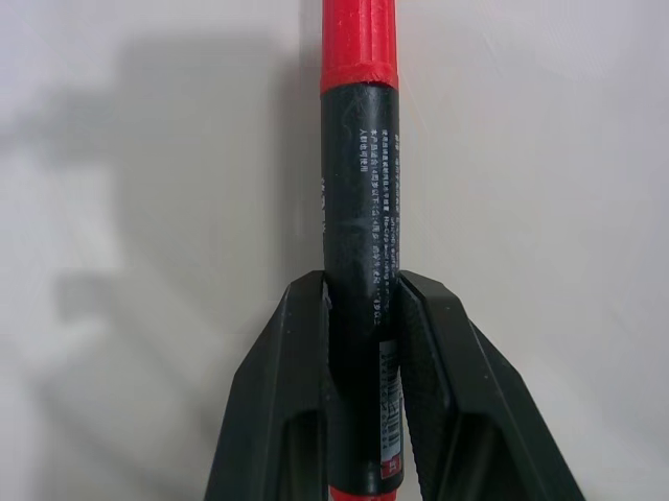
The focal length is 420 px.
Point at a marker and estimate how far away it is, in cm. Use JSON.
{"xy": [359, 77], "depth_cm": 8.1}
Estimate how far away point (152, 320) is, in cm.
10.8
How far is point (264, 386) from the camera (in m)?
0.064
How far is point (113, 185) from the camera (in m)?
0.107
